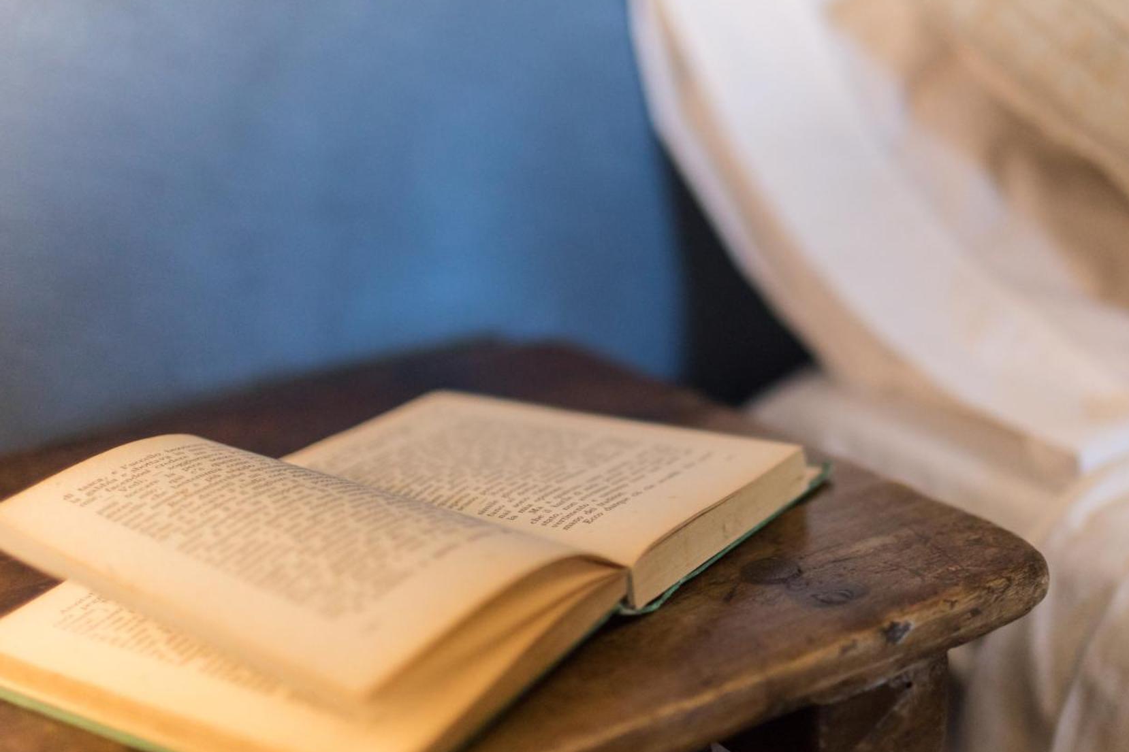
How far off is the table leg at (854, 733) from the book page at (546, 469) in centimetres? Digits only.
16.8
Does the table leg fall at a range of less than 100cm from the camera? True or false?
true
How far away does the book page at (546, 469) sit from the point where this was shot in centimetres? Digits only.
66.1
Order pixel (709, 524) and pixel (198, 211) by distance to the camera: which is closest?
pixel (709, 524)
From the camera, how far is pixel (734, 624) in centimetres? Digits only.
57.6
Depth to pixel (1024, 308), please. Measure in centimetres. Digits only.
89.0
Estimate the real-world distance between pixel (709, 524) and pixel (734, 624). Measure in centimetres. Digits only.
5.2
